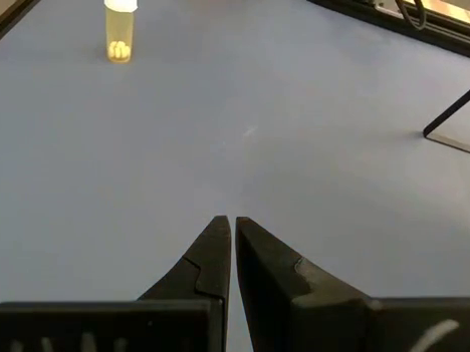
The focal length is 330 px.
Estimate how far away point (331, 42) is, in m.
0.430
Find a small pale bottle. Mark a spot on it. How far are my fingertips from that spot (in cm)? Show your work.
Where the fingertips would meet: at (239, 235), depth ≈ 10.9 cm
Small pale bottle: at (120, 32), depth ≈ 29.2 cm
Forward = object depth - fingertip depth = 29.2 - 10.9 = 18.3 cm
Right of the fingertips ≈ -8.9 cm
Down from the fingertips ≈ -15.1 cm
Distance = √(forward² + right² + down²) = √(18.3² + (-8.9)² + (-15.1)²) = 25.3 cm
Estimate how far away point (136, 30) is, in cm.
35.1
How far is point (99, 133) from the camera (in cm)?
26.6
